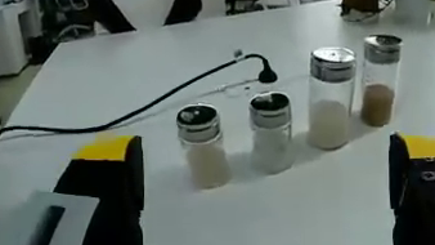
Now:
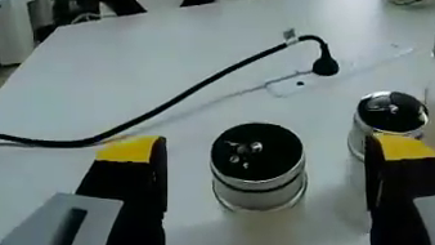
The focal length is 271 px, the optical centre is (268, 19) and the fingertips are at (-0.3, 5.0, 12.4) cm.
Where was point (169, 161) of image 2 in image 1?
[145, 157]
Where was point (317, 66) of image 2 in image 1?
[261, 76]
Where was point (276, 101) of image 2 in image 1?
[230, 100]
